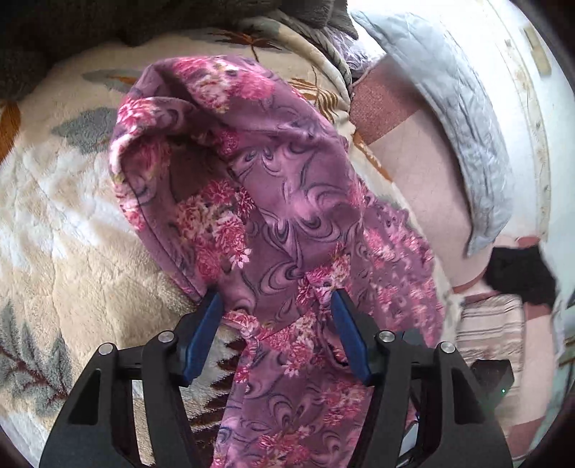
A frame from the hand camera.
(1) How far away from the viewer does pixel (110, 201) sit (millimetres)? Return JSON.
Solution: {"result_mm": 85}
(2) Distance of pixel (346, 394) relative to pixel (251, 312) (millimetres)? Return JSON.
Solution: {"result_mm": 141}
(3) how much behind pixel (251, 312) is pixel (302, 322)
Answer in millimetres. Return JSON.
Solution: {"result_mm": 24}
